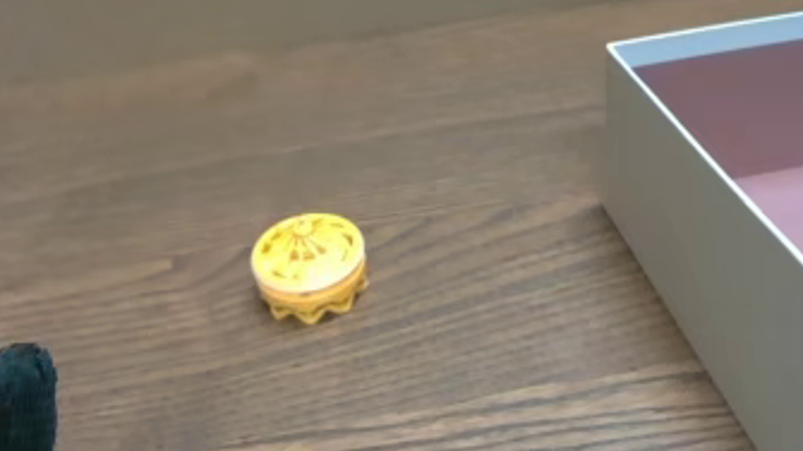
Suppose you drive the end effector forward by 0.27 meters. Would you still come up short of the yellow round toy located at (310,253)? Write 1 for yes and 0 for no.
=> 0
Left/right offset of the yellow round toy located at (310,253) with respect to the end effector (meters)? No need to be exact. Use a full sentence.
=> Measured sideways from the fingers, the position of the yellow round toy located at (310,253) is 0.06 meters left.
